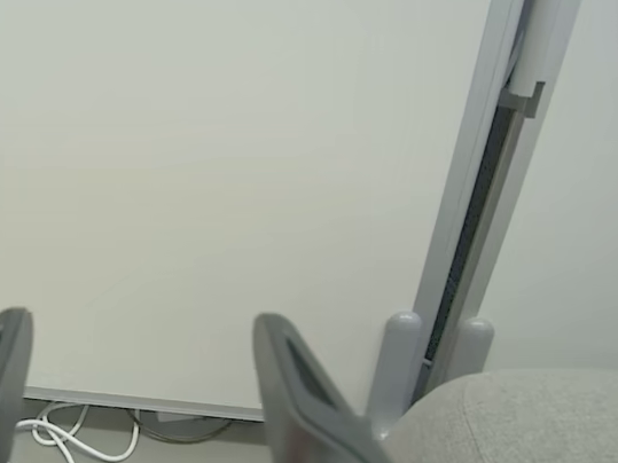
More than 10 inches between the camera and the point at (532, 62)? yes
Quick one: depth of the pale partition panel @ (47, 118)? It's roughly 22.6 inches from the lens.
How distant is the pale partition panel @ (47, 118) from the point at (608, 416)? It comes to 21.5 inches.
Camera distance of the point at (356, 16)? 23.1 inches or so.
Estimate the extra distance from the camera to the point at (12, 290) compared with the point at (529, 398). It's 9.6 inches deeper.
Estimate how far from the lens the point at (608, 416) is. Depth: 14.7 inches.
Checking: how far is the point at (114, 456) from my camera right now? Around 27.7 inches.
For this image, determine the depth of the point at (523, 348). Roughly 29.5 inches.
